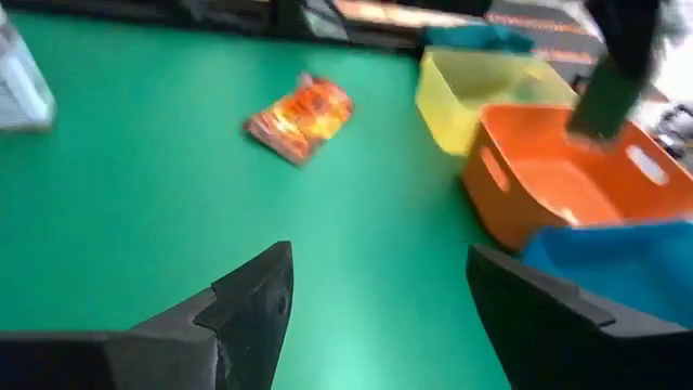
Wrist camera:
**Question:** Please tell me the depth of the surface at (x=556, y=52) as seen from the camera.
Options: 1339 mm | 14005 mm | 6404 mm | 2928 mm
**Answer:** 2928 mm

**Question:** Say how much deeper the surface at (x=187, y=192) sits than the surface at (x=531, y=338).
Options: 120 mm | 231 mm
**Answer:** 231 mm

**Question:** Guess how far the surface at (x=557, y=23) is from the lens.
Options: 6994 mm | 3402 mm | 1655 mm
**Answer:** 3402 mm

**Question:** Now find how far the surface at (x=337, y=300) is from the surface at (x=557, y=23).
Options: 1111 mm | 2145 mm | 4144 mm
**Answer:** 4144 mm

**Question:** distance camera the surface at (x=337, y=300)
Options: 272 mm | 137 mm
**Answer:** 272 mm

